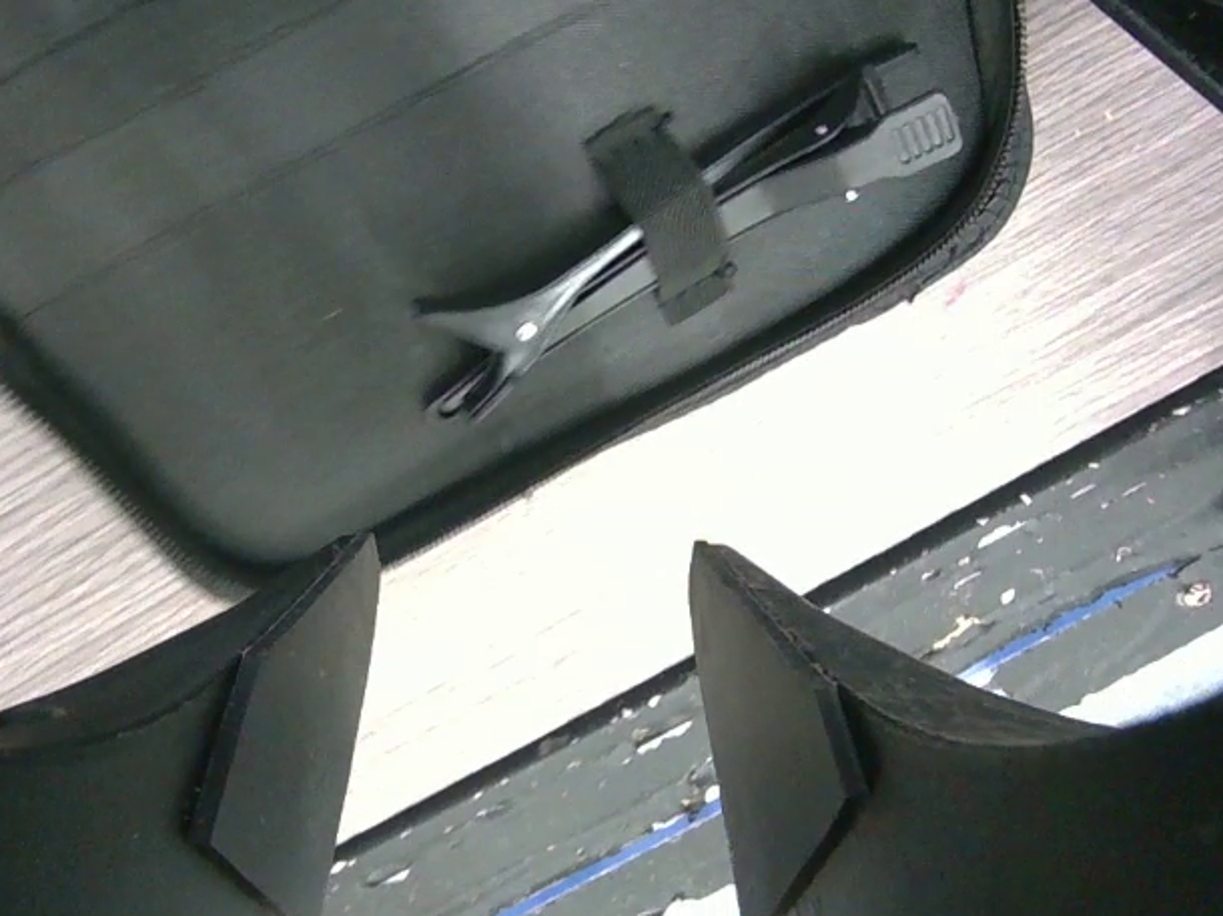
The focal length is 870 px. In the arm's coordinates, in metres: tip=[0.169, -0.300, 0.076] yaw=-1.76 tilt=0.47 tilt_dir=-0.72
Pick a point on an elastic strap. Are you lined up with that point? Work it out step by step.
Elastic strap: pixel (664, 209)
Where the gripper would land: (466, 418)
Offset right in the image: about 0.042 m
Offset up in the image: about 0.048 m
Image right, in the arm's axes = (cos(yaw), sin(yaw)) = (cos(-1.76), sin(-1.76)) = (-0.188, -0.982)
Image up, in the arm's axes = (-sin(yaw), cos(yaw)) = (0.982, -0.188)
Move = offset right * image right + offset up * image up = 0.042 * (-0.188, -0.982) + 0.048 * (0.982, -0.188) = (0.039, -0.050) m
Target = tip + move = (0.169, -0.300) + (0.039, -0.050) = (0.208, -0.350) m
Length of the move = sqrt(0.039^2 + (-0.050)^2) = 0.063 m
Lined up (within 0.02 m)? 0.063 >= 0.02, so no
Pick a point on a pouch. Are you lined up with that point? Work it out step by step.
Pouch: pixel (197, 209)
Where the gripper would land: (466, 418)
Offset right in the image: about -0.050 m
Offset up in the image: about 0.049 m
Image right, in the arm's axes = (cos(yaw), sin(yaw)) = (cos(-1.76), sin(-1.76)) = (-0.188, -0.982)
Image up, in the arm's axes = (-sin(yaw), cos(yaw)) = (0.982, -0.188)
Move = offset right * image right + offset up * image up = -0.050 * (-0.188, -0.982) + 0.049 * (0.982, -0.188) = (0.058, 0.040) m
Target = tip + move = (0.169, -0.300) + (0.058, 0.040) = (0.227, -0.260) m
Length of the move = sqrt(0.058^2 + 0.040^2) = 0.070 m
Lined up (within 0.02 m)? 0.070 >= 0.02, so no
